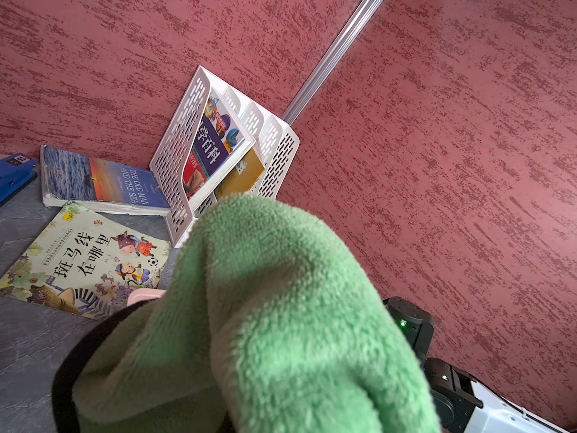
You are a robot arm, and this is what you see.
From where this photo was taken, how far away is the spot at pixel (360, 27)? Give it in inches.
It's about 28.3 inches away.
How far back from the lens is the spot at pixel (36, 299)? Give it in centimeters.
Estimated at 29.8 centimeters.
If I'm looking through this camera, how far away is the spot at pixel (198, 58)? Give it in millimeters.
About 504 millimeters from the camera.
